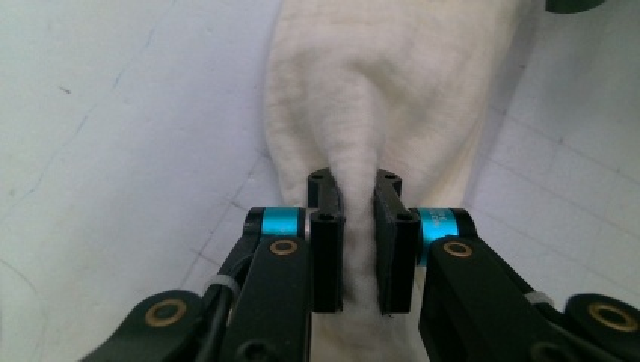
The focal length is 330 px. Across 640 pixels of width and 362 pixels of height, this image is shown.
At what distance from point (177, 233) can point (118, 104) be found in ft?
0.167

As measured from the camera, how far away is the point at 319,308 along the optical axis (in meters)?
0.078

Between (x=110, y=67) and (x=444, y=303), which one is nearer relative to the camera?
(x=444, y=303)

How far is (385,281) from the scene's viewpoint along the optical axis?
7.7 centimetres

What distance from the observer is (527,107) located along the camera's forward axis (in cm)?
12.8

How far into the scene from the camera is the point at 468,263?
0.063 metres

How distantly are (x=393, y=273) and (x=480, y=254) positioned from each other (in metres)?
0.019

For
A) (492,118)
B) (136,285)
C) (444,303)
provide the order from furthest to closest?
(492,118)
(136,285)
(444,303)

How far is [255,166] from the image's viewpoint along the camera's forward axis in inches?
4.50

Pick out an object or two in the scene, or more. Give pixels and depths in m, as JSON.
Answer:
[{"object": "cloth", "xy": [378, 83], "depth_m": 0.090}]

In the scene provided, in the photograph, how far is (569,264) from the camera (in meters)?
0.115

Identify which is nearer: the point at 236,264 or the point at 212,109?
the point at 236,264

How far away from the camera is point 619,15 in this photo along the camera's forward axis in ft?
0.460

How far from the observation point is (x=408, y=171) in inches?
3.67

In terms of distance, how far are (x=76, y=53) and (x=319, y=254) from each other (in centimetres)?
11.8

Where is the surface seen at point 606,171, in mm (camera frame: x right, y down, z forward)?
(109, -4, 124)

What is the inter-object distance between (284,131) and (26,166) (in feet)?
0.292

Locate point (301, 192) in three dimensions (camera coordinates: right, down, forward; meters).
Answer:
(-0.005, 0.003, 0.094)
